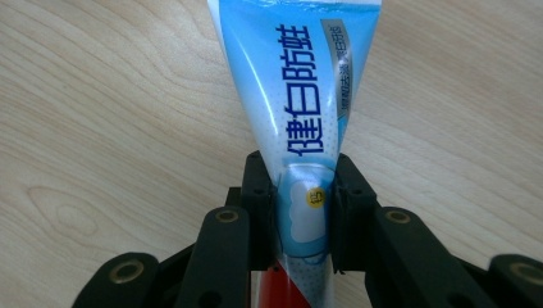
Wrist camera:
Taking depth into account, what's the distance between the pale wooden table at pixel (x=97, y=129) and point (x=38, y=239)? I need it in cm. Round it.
7 cm.
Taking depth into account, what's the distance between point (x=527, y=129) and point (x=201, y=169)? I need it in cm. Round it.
16 cm.
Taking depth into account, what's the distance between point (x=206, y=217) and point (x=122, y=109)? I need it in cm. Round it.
11 cm.
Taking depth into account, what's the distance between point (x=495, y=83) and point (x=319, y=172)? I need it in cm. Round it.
12 cm.
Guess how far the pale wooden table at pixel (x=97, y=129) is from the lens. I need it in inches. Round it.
6 in.
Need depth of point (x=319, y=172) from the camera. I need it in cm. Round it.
8 cm.
